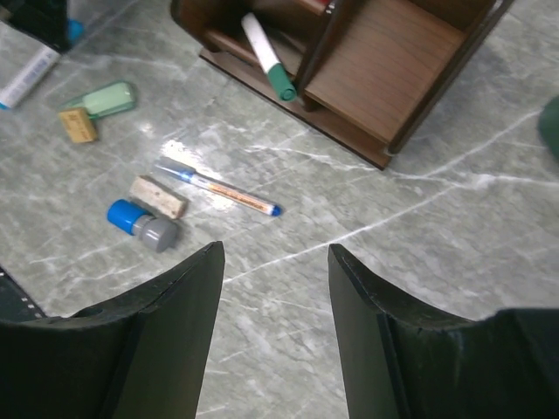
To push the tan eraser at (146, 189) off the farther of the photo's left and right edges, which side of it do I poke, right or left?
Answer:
Left.
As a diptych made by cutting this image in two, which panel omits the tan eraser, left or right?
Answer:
Right.
